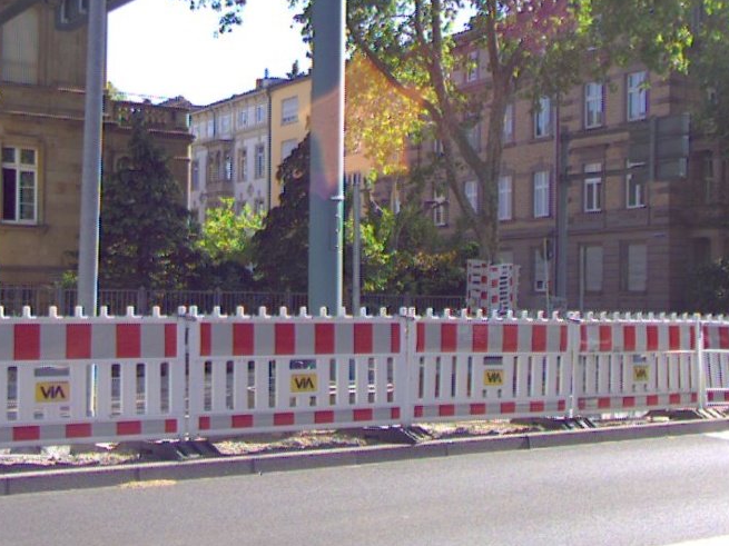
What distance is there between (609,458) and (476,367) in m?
17.2

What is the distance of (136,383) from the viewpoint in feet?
70.7

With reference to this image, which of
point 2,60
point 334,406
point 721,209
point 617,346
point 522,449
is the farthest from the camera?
point 721,209

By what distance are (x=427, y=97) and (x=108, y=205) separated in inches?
338

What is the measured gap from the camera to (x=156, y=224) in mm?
27172

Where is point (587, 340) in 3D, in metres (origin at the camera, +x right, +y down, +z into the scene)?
(2.16, 0.65, 11.43)

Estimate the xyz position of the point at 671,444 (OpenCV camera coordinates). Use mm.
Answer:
(2713, 1488, 10464)

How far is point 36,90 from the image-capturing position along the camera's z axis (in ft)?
104

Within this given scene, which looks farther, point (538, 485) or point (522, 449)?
point (522, 449)

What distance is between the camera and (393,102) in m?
34.1

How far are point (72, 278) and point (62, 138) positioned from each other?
15.5 ft

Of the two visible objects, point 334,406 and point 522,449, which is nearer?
point 334,406

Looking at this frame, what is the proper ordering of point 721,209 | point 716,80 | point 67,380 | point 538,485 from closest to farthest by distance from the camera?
point 538,485, point 67,380, point 716,80, point 721,209

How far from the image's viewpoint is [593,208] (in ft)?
170

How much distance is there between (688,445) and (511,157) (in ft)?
153

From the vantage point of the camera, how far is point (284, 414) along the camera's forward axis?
897 centimetres

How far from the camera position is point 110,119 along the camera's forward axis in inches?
1309

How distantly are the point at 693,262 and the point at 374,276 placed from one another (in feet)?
61.4

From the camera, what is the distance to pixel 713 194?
48.5m

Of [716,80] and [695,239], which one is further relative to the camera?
[695,239]

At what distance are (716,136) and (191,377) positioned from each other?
32.7 meters

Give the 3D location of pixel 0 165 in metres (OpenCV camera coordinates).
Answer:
(-12.51, -3.60, 36.30)

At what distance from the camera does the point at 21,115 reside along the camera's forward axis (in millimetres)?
31340
